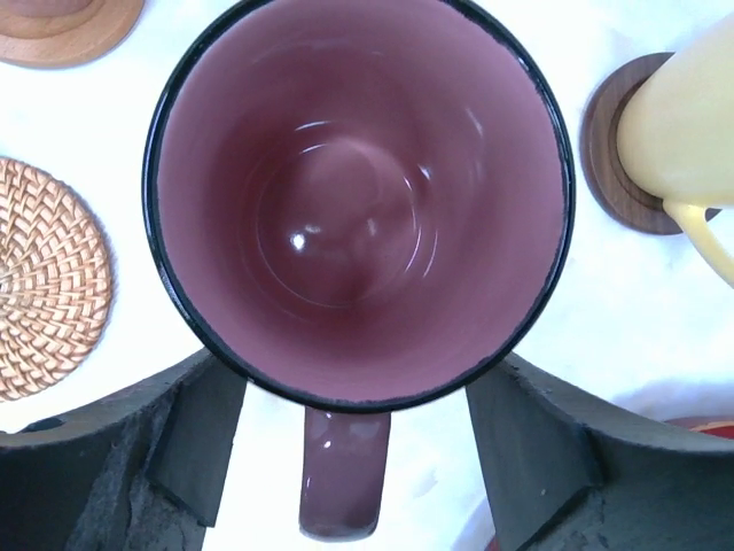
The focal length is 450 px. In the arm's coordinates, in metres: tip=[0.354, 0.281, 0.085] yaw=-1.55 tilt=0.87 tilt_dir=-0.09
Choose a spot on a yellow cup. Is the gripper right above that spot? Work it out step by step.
Yellow cup: at (677, 123)
Spot straight below the gripper: (355, 340)
Error right in the picture ≈ 0.128 m
Error up in the picture ≈ 0.082 m
Picture right, in the arm's axes = (cos(yaw), sin(yaw)) = (cos(-1.55), sin(-1.55)) = (0.021, -1.000)
Picture up, in the arm's axes = (-sin(yaw), cos(yaw)) = (1.000, 0.021)
Move = error right × picture right + error up × picture up = 0.128 × (0.021, -1.000) + 0.082 × (1.000, 0.021) = (0.085, -0.126) m
New position = tip + move = (0.354, 0.281) + (0.085, -0.126) = (0.439, 0.155) m
Length of the move = √(0.085² + (-0.126)²) = 0.152 m
Lined up (within 0.02 m)? 0.152 ≥ 0.02, so no
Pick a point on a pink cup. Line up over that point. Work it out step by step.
Pink cup: at (358, 172)
Spot straight below the gripper: (355, 340)
Error right in the picture ≈ -0.001 m
Error up in the picture ≈ 0.053 m
Picture right, in the arm's axes = (cos(yaw), sin(yaw)) = (cos(-1.55), sin(-1.55)) = (0.021, -1.000)
Picture up, in the arm's axes = (-sin(yaw), cos(yaw)) = (1.000, 0.021)
Move = error right × picture right + error up × picture up = -0.001 × (0.021, -1.000) + 0.053 × (1.000, 0.021) = (0.053, 0.002) m
New position = tip + move = (0.354, 0.281) + (0.053, 0.002) = (0.407, 0.283) m
Length of the move = √(0.053² + 0.002²) = 0.053 m
Lined up before moving (within 0.02 m)? 0.053 ≥ 0.02, so no
